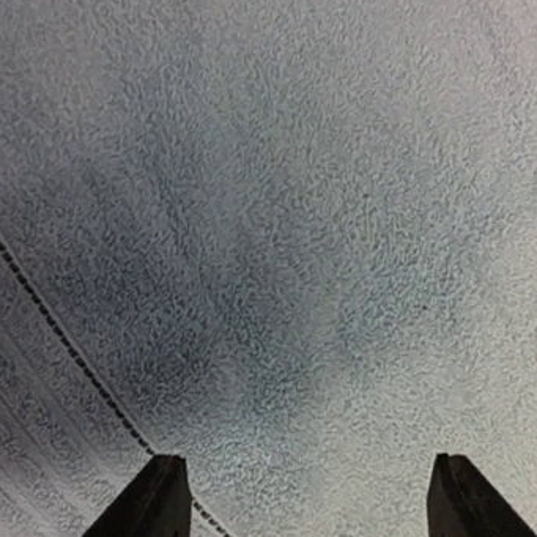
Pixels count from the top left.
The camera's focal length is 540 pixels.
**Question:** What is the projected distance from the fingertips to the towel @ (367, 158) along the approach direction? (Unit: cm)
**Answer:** I'd say 9.9 cm.

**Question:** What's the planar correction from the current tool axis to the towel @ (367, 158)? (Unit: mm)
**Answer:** Go 18 mm right and 29 mm up.

